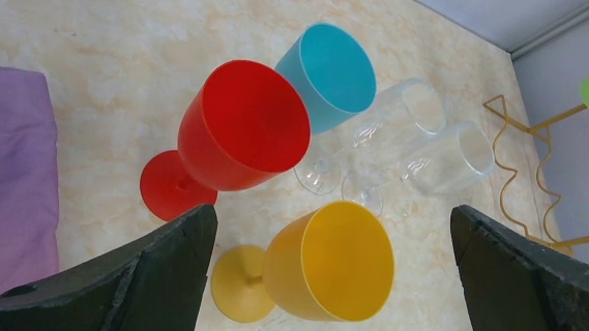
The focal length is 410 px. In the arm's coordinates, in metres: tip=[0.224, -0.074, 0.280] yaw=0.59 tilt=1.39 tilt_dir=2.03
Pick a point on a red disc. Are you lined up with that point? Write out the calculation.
Red disc: at (168, 188)
Spot straight below the gripper: (159, 302)
Error right in the picture ≈ -0.014 m, ignoring height (the point only appears right of the landing spot because of the viewpoint)
Error up in the picture ≈ 0.102 m
Picture right, in the arm's axes = (cos(yaw), sin(yaw)) = (cos(0.59), sin(0.59)) = (0.831, 0.556)
Picture up, in the arm's axes = (-sin(yaw), cos(yaw)) = (-0.556, 0.831)
Move = error right × picture right + error up × picture up = -0.014 × (0.831, 0.556) + 0.102 × (-0.556, 0.831) = (-0.068, 0.077) m
Goal = tip + move = (0.224, -0.074) + (-0.068, 0.077) = (0.156, 0.003) m
Length of the move = √((-0.068)² + 0.077²) = 0.103 m
Lined up (within 0.02 m)? 0.103 ≥ 0.02, so no
